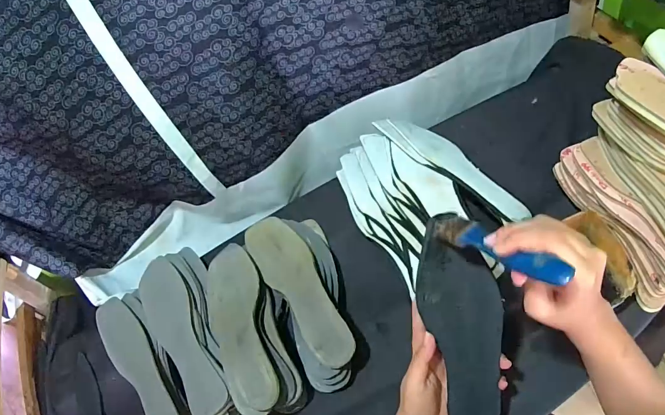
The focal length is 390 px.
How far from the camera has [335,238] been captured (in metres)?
0.573

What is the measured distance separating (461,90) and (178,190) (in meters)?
0.655

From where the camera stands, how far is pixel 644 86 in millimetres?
276

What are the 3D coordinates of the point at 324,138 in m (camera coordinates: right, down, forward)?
(-0.019, -0.144, 0.808)

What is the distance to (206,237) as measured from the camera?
2.700 ft

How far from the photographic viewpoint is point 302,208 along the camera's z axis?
0.604 metres

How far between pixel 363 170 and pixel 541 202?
0.275 metres

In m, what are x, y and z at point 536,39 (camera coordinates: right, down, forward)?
(0.492, -0.437, 0.806)

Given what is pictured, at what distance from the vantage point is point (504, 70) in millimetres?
834

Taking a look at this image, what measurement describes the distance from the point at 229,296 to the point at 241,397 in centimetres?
14.2

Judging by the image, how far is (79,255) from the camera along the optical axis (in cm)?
65.1

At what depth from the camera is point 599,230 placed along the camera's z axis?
397 mm

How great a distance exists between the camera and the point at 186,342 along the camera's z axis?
491 mm

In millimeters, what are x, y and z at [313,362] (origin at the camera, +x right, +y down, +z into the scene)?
(-30, 187, 445)

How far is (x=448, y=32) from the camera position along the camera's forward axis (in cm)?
70.7
